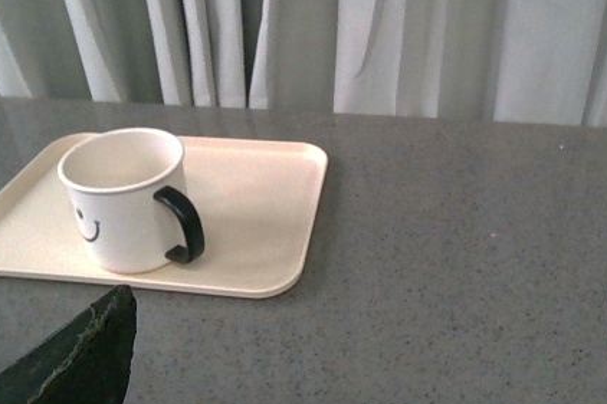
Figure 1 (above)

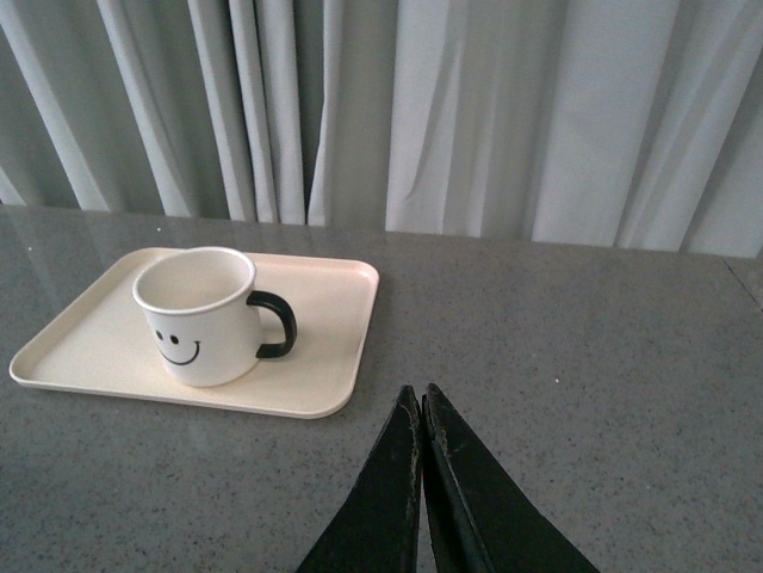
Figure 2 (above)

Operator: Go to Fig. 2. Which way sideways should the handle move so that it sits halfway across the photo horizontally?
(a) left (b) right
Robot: (b)
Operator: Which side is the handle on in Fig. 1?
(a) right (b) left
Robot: (b)
